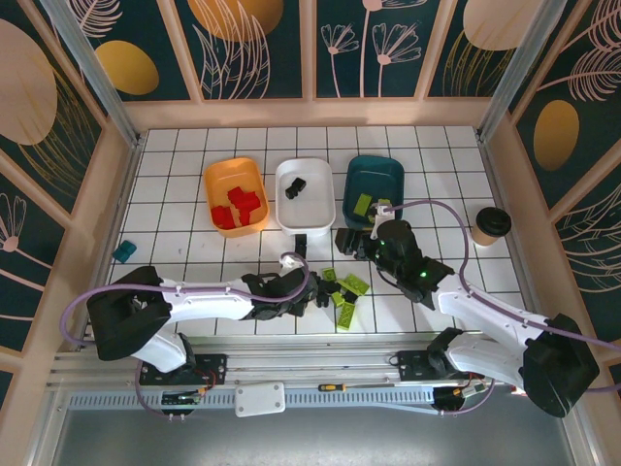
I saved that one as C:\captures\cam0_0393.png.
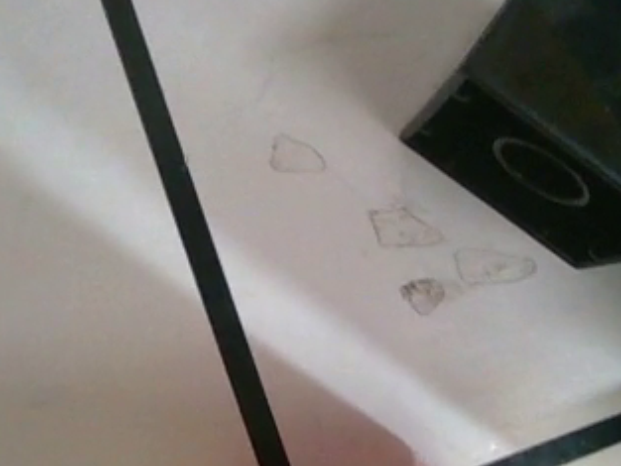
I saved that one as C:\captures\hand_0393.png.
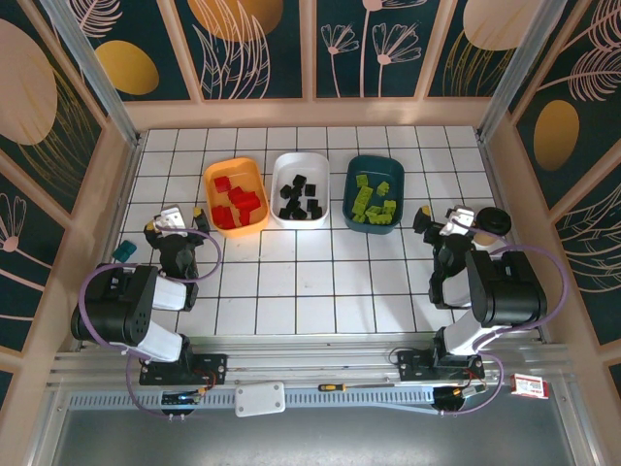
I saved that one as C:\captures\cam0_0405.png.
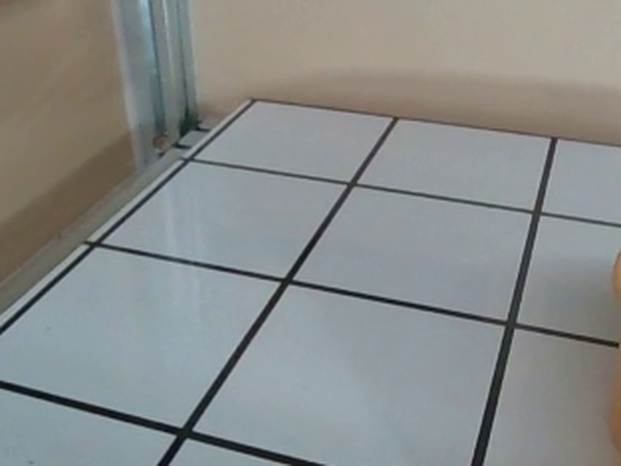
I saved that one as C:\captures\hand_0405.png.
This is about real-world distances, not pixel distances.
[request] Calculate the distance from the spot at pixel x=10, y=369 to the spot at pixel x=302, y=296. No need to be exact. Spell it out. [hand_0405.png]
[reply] twelve centimetres
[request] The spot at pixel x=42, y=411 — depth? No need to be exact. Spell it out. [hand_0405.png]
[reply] twenty-eight centimetres
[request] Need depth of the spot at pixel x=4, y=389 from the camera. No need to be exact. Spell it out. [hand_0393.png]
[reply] ten centimetres
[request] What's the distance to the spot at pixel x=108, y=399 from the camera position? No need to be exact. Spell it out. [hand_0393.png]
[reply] ten centimetres
